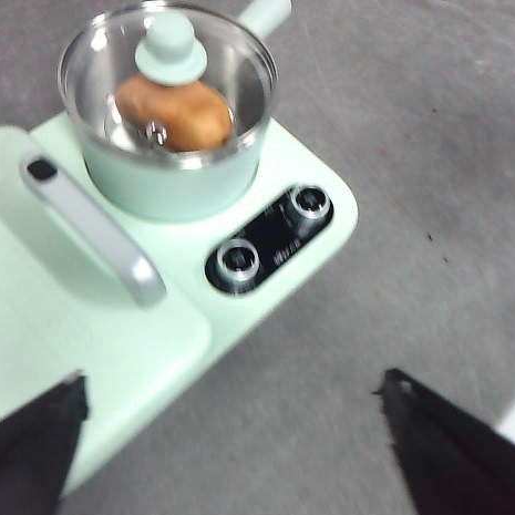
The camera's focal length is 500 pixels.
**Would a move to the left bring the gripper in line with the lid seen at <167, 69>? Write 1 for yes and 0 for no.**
1

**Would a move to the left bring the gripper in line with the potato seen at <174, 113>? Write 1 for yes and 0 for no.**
1

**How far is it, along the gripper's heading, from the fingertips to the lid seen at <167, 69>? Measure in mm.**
around 275 mm

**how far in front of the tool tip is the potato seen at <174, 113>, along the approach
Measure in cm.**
around 28.6 cm

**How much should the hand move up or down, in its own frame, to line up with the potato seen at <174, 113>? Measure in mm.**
up by 46 mm

